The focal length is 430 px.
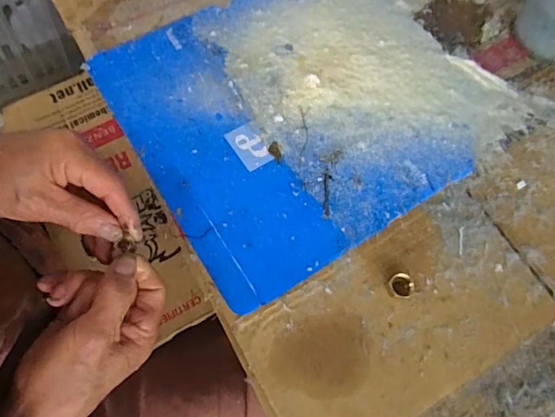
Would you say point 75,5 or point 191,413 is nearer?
point 191,413

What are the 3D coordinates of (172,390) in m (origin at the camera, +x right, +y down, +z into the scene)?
(-0.099, 0.170, 0.404)

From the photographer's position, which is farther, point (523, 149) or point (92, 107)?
point (92, 107)

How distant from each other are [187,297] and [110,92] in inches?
8.75

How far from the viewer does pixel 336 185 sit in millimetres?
389

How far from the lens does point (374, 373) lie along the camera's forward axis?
0.338m

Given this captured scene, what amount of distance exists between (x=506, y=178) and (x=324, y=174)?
0.168 m

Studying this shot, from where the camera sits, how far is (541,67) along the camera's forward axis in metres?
0.466

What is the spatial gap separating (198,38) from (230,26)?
3.6cm

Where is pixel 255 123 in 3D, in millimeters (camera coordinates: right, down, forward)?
(-22, -81, 408)

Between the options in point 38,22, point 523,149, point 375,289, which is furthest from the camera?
point 38,22

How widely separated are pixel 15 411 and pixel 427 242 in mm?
332

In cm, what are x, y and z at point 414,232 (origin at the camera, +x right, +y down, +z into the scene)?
(11.8, 2.0, 37.9)

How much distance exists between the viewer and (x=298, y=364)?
0.335 meters

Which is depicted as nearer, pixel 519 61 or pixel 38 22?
pixel 519 61

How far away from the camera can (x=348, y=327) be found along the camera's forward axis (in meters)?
0.348

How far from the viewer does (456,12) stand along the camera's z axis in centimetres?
49.0

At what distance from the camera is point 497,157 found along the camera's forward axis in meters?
0.414

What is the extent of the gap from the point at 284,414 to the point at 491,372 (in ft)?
0.546

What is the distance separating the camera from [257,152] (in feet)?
1.305

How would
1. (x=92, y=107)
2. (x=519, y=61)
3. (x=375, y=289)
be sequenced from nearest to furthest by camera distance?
(x=375, y=289) → (x=519, y=61) → (x=92, y=107)

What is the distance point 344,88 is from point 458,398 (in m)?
0.287

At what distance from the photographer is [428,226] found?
0.382m
